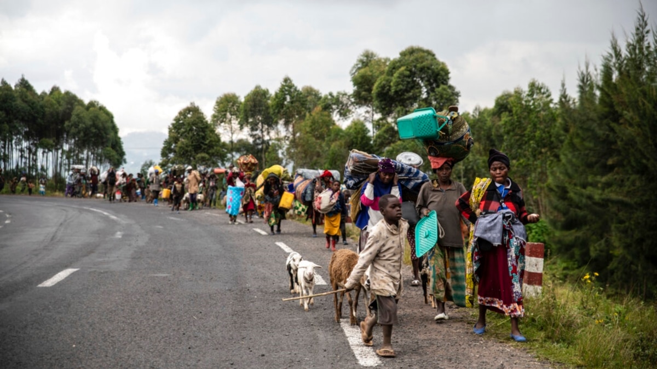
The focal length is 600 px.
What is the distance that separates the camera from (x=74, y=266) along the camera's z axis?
1148 cm

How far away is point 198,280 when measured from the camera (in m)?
9.97

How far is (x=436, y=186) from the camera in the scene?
7473 millimetres

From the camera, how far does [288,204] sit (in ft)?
54.9

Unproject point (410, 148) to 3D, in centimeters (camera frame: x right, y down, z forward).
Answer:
(468, -207, 3412)

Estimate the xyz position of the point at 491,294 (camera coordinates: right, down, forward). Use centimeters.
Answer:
(172, 116, 630)

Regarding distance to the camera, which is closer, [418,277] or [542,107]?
[418,277]

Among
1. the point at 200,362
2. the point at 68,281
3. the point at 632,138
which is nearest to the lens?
the point at 200,362

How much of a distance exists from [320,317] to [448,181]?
2322 mm

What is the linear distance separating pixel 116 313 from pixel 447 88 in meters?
33.7

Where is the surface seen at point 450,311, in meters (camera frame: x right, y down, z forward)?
(1.59, 1.66, 7.75)

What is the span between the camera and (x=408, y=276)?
34.4 feet

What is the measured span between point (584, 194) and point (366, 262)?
21878 mm

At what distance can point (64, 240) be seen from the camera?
53.5ft

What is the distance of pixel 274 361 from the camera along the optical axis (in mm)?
5516

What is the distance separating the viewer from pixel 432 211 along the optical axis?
21.2 ft

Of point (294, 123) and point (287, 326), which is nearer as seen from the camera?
point (287, 326)

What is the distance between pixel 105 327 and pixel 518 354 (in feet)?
14.8

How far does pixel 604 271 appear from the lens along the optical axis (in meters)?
23.4

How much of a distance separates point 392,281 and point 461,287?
1622mm

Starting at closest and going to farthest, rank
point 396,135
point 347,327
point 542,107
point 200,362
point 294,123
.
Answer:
point 200,362 < point 347,327 < point 542,107 < point 396,135 < point 294,123

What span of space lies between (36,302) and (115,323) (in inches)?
76.3

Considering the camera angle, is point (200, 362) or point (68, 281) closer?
point (200, 362)
